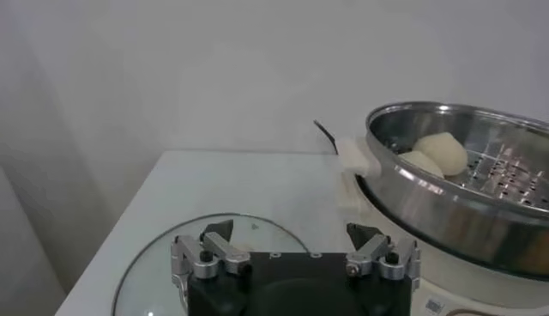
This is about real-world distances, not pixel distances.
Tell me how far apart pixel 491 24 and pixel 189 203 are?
72.9 centimetres

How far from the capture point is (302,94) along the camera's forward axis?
0.654 m

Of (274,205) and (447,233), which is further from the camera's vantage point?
(274,205)

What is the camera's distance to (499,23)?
595 millimetres

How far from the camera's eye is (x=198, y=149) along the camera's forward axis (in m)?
0.715

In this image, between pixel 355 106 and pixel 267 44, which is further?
pixel 355 106

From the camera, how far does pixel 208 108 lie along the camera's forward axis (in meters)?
0.665

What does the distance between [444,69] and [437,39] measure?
2.84 inches

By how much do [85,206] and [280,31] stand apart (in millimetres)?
705

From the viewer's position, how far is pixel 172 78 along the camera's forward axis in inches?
24.76

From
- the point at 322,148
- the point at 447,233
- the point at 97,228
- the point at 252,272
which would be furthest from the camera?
the point at 97,228

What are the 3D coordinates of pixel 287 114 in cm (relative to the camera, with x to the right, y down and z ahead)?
(2.8, -10.6, 67.7)

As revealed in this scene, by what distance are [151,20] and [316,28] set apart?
34.0cm

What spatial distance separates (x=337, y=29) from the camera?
1.927ft

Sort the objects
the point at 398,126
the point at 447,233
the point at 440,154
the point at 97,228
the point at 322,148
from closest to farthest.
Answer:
the point at 447,233
the point at 440,154
the point at 398,126
the point at 322,148
the point at 97,228

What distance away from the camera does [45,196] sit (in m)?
0.765

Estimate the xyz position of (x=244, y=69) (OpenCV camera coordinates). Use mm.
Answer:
(-69, -197, 624)

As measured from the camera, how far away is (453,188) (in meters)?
0.256

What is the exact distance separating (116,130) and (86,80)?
0.127m

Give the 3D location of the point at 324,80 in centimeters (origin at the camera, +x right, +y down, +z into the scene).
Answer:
(11.0, -17.8, 63.8)

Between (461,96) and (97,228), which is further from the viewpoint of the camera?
(97,228)

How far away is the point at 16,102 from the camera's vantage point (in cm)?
64.1
